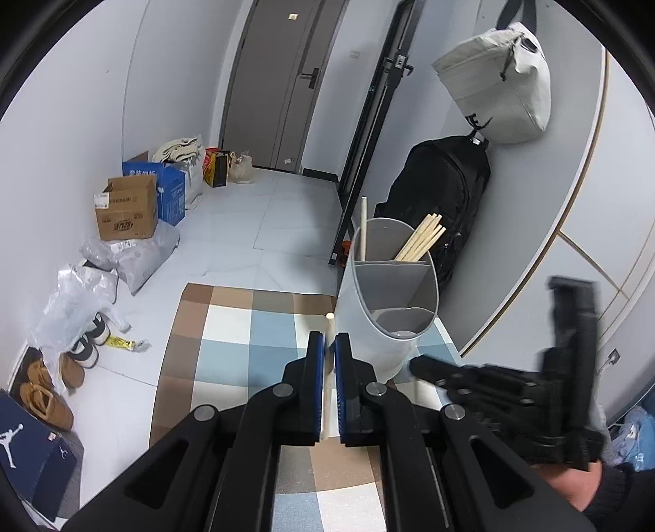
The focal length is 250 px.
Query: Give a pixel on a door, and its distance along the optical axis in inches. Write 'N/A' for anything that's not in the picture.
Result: <278, 82>, 68.3 inches
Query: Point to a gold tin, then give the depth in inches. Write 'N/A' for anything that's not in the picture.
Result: N/A
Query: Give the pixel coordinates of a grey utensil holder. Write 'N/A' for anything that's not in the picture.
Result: <385, 311>
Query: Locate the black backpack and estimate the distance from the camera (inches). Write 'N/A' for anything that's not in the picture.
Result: <442, 204>, 17.0 inches
